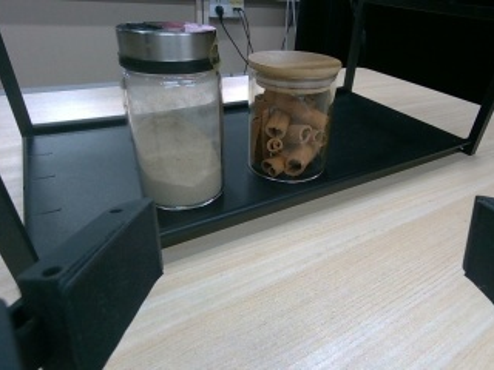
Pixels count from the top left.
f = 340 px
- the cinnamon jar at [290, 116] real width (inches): 3
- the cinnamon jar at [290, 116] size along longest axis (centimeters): 12
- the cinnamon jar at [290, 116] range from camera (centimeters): 30
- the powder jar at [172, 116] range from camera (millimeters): 229
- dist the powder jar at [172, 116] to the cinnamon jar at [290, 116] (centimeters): 11
